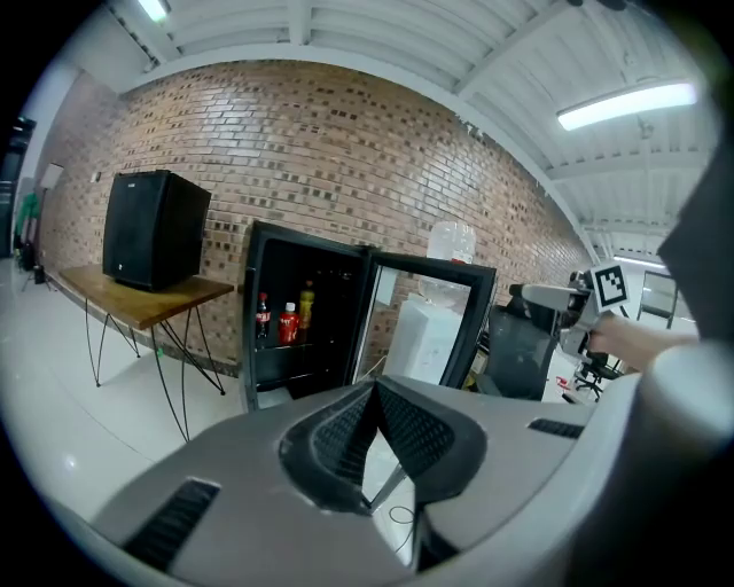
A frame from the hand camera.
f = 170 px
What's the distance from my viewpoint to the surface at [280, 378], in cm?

57

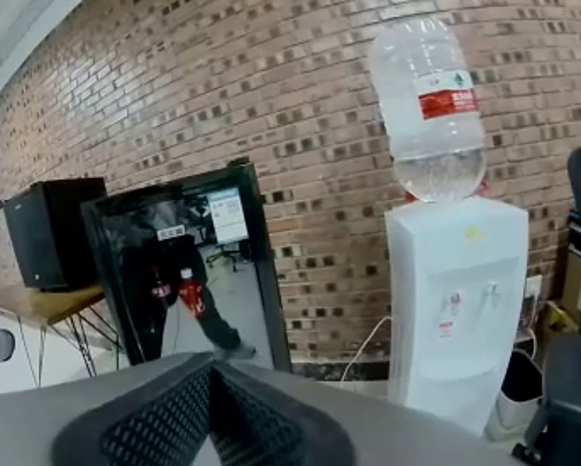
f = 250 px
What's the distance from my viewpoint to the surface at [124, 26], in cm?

93

